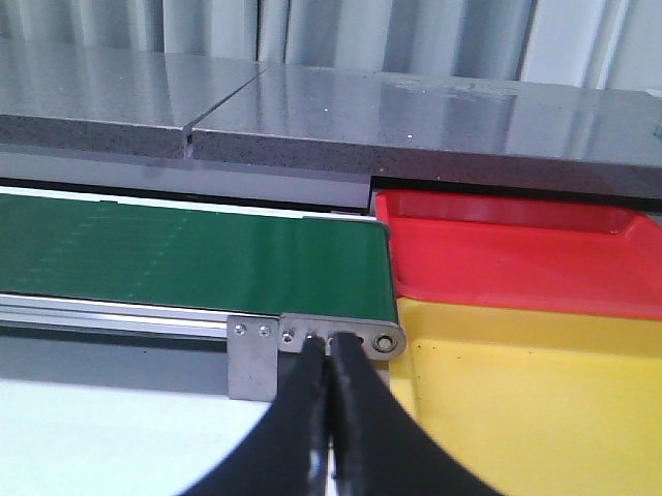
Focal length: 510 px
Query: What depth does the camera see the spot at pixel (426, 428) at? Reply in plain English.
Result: Somewhere near 333 mm.
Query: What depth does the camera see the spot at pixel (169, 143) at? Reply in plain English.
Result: Somewhere near 611 mm.
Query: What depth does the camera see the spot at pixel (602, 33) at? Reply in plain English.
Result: Somewhere near 1087 mm.
